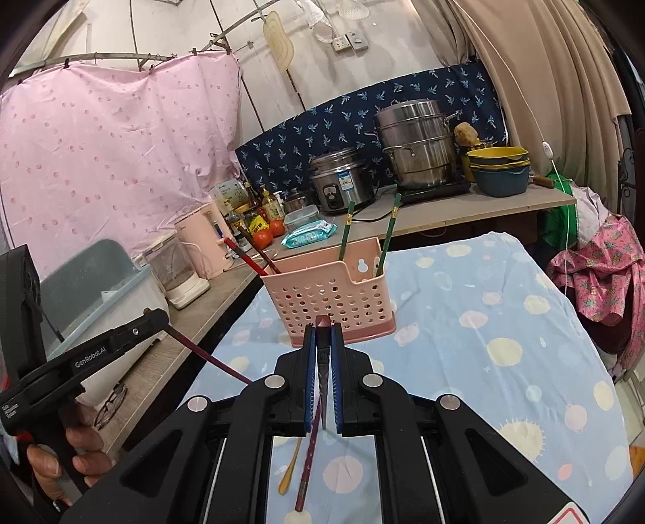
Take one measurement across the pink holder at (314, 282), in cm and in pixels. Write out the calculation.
True size ≈ 17.9 cm
Edge pixels: (277, 310), (386, 284)
Size in the image = sqrt((386 - 277)^2 + (310 - 284)^2) = 112 px
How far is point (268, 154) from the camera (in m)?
1.271
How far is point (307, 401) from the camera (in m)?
0.070
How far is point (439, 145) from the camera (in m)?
0.726
